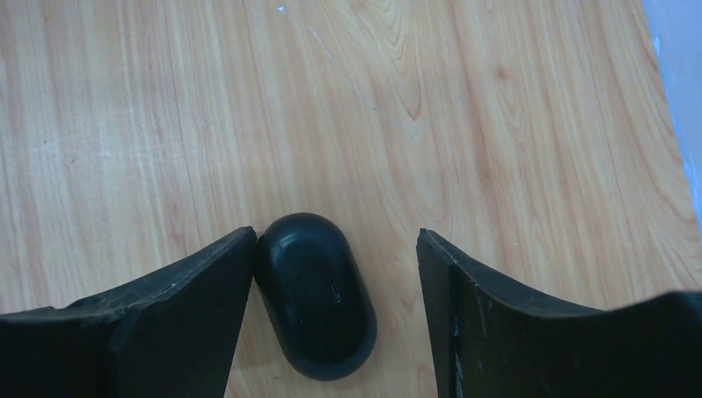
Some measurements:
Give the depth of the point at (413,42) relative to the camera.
0.175 metres

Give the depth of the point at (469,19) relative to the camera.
0.182 metres

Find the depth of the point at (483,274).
0.094 metres

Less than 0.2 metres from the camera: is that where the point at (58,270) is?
yes

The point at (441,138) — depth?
0.173 metres

